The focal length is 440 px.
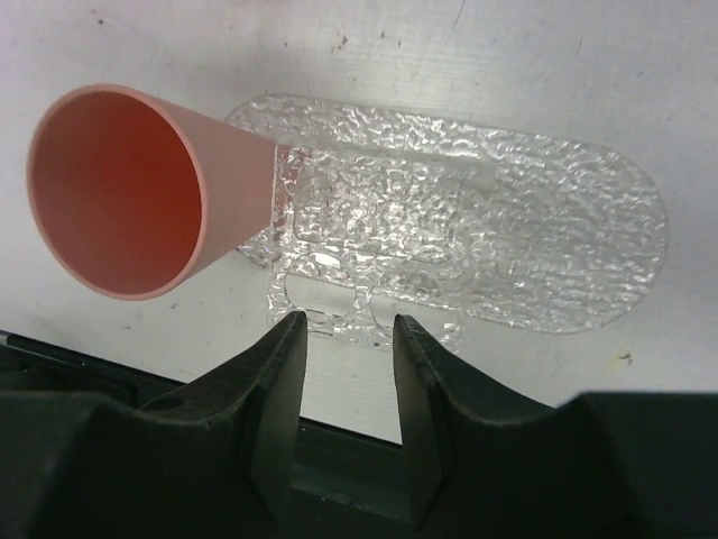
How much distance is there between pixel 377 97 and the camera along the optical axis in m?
0.271

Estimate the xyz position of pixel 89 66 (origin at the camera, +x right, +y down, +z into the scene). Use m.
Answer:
(-0.191, -0.144, 0.312)

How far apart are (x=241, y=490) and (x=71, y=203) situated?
7.40 inches

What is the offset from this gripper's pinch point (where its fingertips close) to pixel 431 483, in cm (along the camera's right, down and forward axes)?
(1.6, 1.9, -7.2)

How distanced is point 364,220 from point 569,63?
0.148 metres

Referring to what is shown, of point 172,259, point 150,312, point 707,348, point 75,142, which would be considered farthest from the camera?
point 150,312

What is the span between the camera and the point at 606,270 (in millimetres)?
263

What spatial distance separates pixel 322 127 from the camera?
0.925ft

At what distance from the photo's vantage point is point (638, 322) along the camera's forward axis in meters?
0.267

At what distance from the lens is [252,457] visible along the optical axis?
0.071 metres

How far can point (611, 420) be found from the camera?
32 mm

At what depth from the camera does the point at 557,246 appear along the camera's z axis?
266 millimetres

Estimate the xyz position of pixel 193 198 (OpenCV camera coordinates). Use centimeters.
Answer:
(-10.6, -4.5, 28.6)

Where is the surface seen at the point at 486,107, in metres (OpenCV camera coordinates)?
(0.076, -0.094, 0.258)

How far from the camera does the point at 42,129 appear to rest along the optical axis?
179 mm

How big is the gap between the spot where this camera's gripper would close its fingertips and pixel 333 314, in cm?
16.7

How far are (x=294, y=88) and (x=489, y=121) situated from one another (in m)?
0.123

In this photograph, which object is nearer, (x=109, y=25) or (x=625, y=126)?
(x=625, y=126)

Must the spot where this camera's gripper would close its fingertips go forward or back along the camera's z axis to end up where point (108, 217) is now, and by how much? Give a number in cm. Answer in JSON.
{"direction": "forward", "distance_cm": 7.1}

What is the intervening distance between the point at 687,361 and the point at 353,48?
278 millimetres

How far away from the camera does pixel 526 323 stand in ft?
0.928

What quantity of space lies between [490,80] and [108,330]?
1.144 feet

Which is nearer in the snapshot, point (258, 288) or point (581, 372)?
point (581, 372)

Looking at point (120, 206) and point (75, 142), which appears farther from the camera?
point (120, 206)

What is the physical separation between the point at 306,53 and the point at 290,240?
0.396 ft

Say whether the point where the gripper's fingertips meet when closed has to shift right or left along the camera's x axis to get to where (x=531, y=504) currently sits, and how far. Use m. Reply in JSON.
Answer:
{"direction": "right", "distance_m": 0.020}

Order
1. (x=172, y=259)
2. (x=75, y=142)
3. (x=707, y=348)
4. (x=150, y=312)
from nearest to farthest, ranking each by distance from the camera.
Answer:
1. (x=75, y=142)
2. (x=172, y=259)
3. (x=707, y=348)
4. (x=150, y=312)
